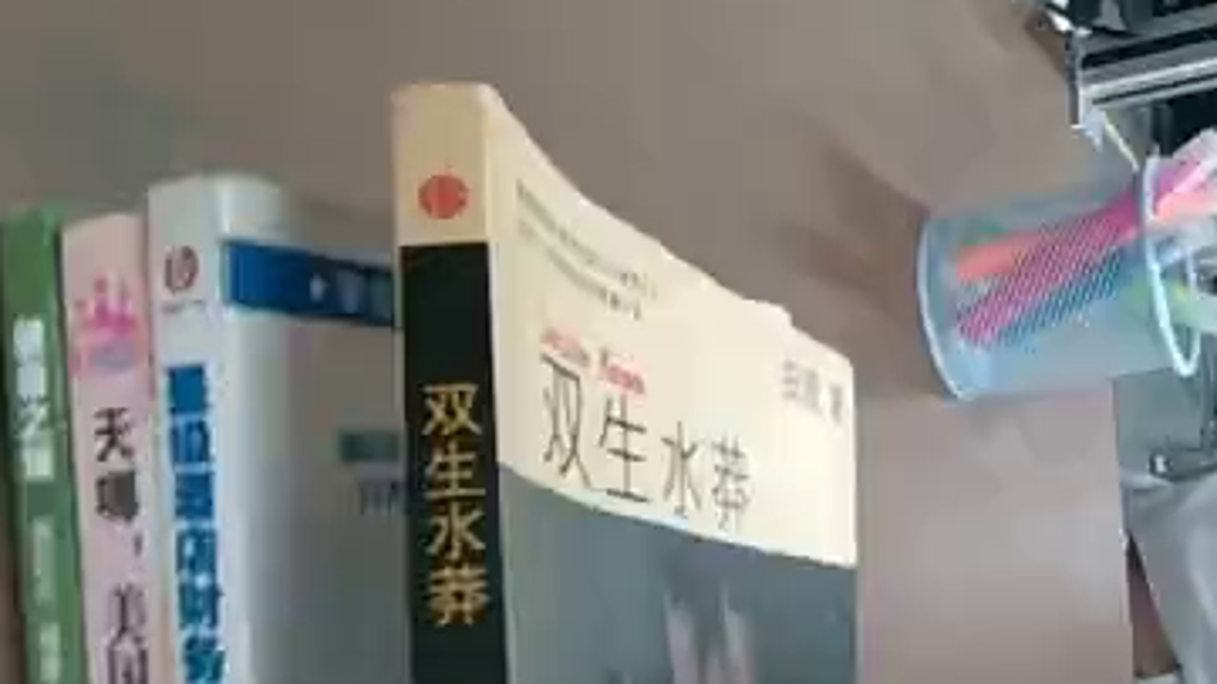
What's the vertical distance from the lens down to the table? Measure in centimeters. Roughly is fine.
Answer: approximately 19 cm
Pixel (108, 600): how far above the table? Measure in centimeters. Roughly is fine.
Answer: approximately 2 cm
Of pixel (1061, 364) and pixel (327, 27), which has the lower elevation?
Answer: pixel (327, 27)
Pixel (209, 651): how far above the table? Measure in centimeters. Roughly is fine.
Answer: approximately 4 cm
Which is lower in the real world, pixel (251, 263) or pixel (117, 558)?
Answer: pixel (117, 558)
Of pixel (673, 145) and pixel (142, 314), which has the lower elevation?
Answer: pixel (673, 145)
